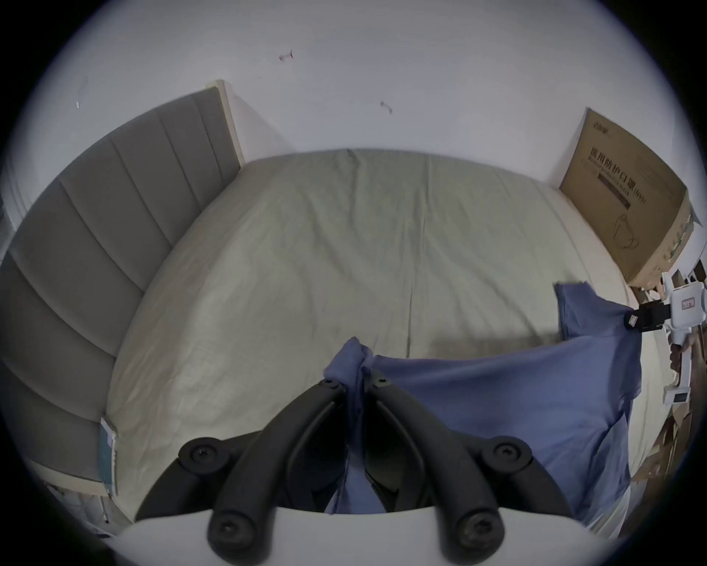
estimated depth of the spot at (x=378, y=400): 80 millimeters
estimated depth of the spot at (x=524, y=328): 258 millimeters
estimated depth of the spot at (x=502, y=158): 626 millimeters
